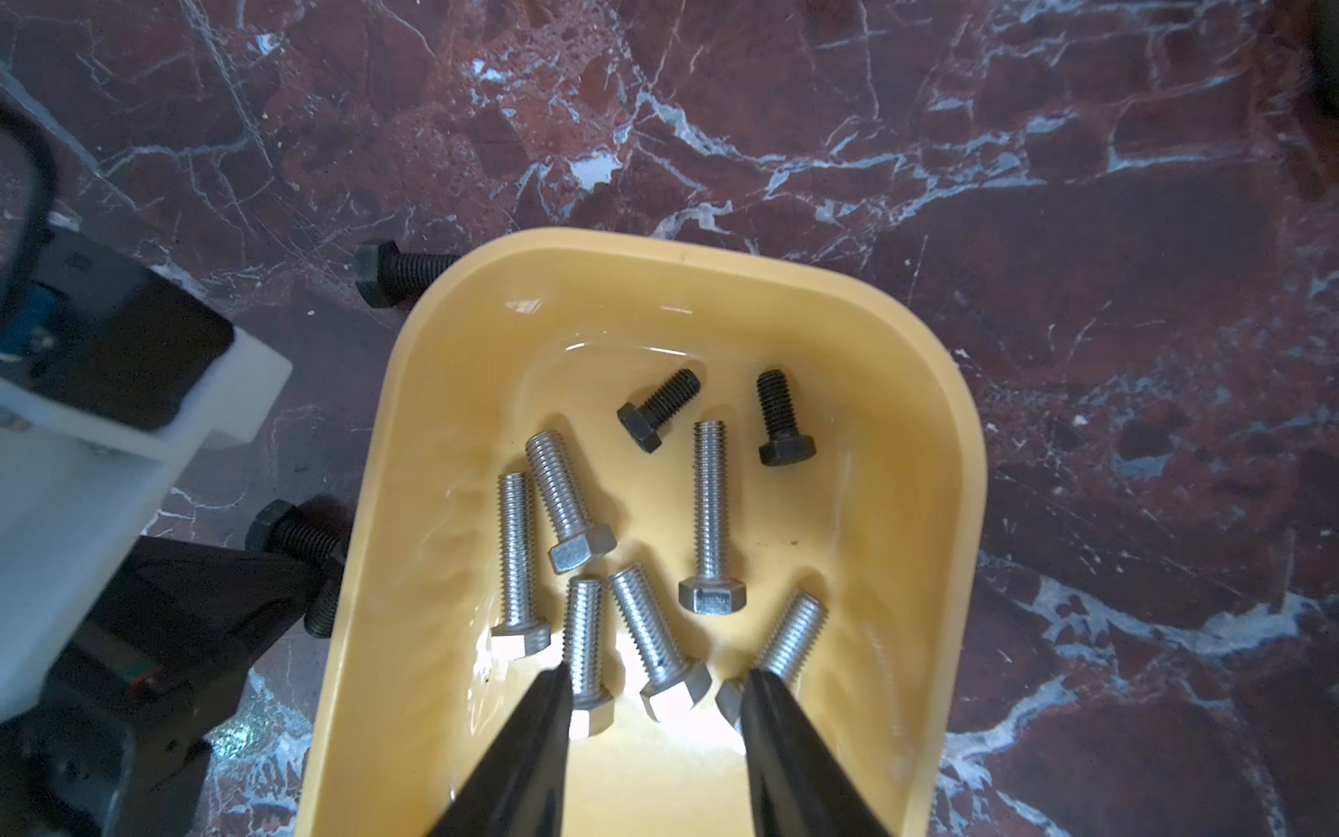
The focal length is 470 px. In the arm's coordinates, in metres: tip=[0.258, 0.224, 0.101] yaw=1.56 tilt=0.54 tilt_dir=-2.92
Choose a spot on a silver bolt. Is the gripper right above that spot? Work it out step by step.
Silver bolt: pixel (713, 594)
Going straight down, the gripper lands at: (685, 581)
Offset right in the picture ≈ 0.010 m
Offset up in the picture ≈ -0.003 m
Picture right, in the arm's axes = (cos(yaw), sin(yaw)) = (cos(1.56), sin(1.56)) = (0.011, 1.000)
Picture up, in the arm's axes = (-sin(yaw), cos(yaw)) = (-1.000, 0.011)
Move = offset right × picture right + offset up × picture up = 0.010 × (0.011, 1.000) + (-0.003) × (-1.000, 0.011) = (0.003, 0.010) m
Goal = tip + move = (0.258, 0.224) + (0.003, 0.010) = (0.261, 0.234) m
Length of the move = √(0.003² + 0.010²) = 0.010 m
Lined up (within 0.02 m)? 0.010 < 0.02, so yes
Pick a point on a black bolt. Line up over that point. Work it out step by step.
Black bolt: pixel (644, 420)
Going straight down, the gripper lands at: (685, 581)
Offset right in the picture ≈ -0.016 m
Offset up in the picture ≈ 0.055 m
Picture right, in the arm's axes = (cos(yaw), sin(yaw)) = (cos(1.56), sin(1.56)) = (0.011, 1.000)
Picture up, in the arm's axes = (-sin(yaw), cos(yaw)) = (-1.000, 0.011)
Move = offset right × picture right + offset up × picture up = -0.016 × (0.011, 1.000) + 0.055 × (-1.000, 0.011) = (-0.055, -0.015) m
Goal = tip + move = (0.258, 0.224) + (-0.055, -0.015) = (0.203, 0.209) m
Length of the move = √((-0.055)² + (-0.015)²) = 0.057 m
Lined up before moving (within 0.02 m)? 0.057 ≥ 0.02, so no
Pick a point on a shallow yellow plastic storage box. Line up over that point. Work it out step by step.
Shallow yellow plastic storage box: pixel (560, 321)
Going straight down, the gripper lands at: (685, 581)
Offset right in the picture ≈ -0.048 m
Offset up in the picture ≈ 0.090 m
Picture right, in the arm's axes = (cos(yaw), sin(yaw)) = (cos(1.56), sin(1.56)) = (0.011, 1.000)
Picture up, in the arm's axes = (-sin(yaw), cos(yaw)) = (-1.000, 0.011)
Move = offset right × picture right + offset up × picture up = -0.048 × (0.011, 1.000) + 0.090 × (-1.000, 0.011) = (-0.091, -0.047) m
Goal = tip + move = (0.258, 0.224) + (-0.091, -0.047) = (0.167, 0.177) m
Length of the move = √((-0.091)² + (-0.047)²) = 0.102 m
Lined up before moving (within 0.02 m)? 0.102 ≥ 0.02, so no
